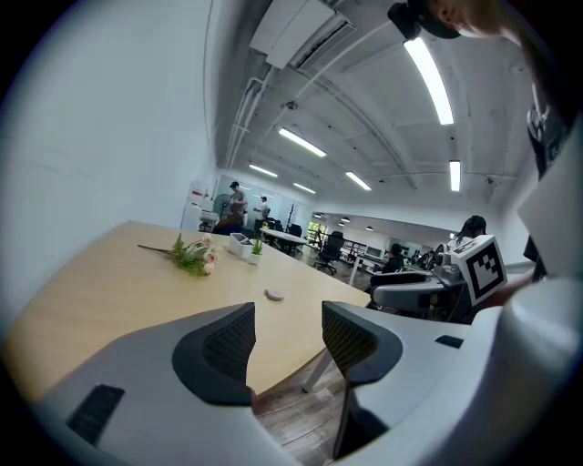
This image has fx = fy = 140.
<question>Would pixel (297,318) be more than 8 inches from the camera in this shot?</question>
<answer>yes</answer>
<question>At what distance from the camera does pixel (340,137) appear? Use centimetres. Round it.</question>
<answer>318 centimetres</answer>
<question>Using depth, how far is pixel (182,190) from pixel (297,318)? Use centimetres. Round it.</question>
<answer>240 centimetres</answer>
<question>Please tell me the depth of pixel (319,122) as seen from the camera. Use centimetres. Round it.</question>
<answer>284 centimetres</answer>
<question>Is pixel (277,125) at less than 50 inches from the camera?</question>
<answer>no</answer>
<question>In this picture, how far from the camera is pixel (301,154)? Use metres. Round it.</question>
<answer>4.50 metres</answer>
